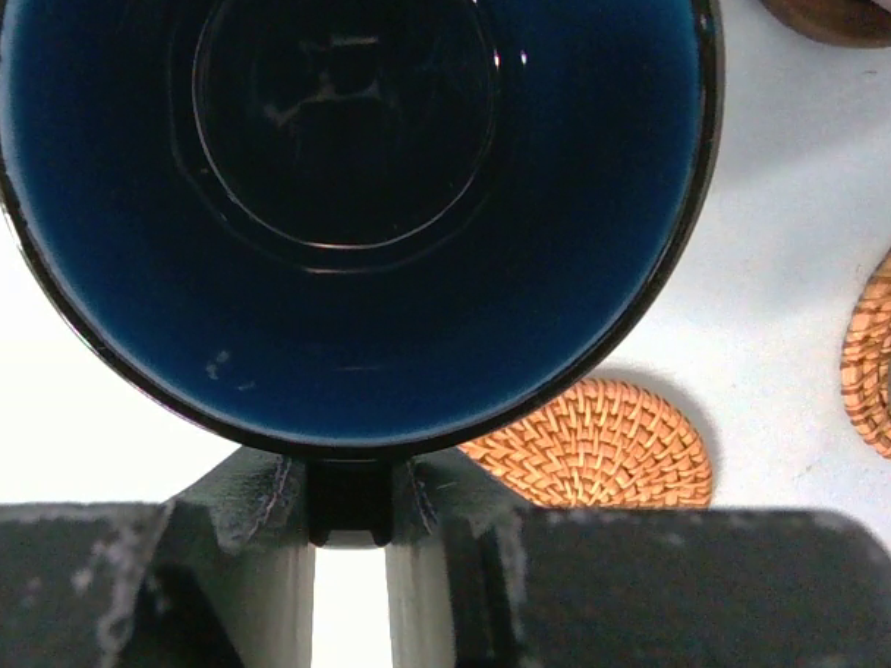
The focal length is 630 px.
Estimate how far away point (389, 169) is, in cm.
13.9
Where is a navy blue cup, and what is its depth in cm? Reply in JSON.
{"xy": [350, 169], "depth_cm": 13.9}
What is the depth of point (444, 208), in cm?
14.0
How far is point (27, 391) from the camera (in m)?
0.190
